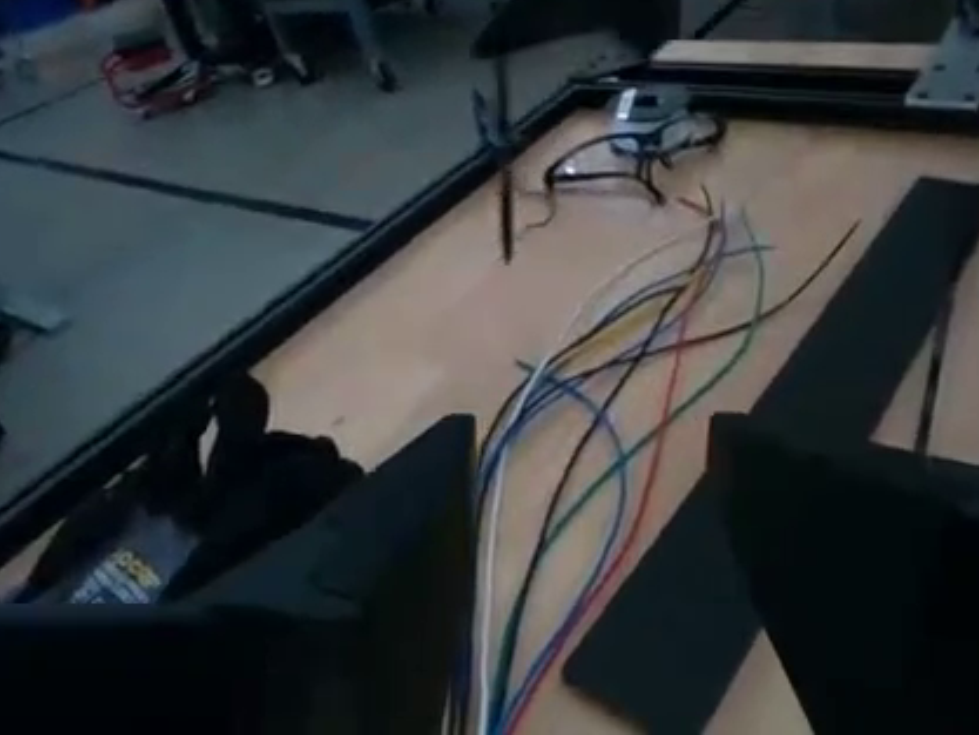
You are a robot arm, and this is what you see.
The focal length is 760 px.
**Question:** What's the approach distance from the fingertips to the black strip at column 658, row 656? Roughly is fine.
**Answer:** 12 centimetres

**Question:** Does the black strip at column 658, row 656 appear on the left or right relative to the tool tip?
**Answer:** right

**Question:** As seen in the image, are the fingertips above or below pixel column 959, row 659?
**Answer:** above

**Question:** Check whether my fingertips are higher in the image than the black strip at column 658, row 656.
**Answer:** yes

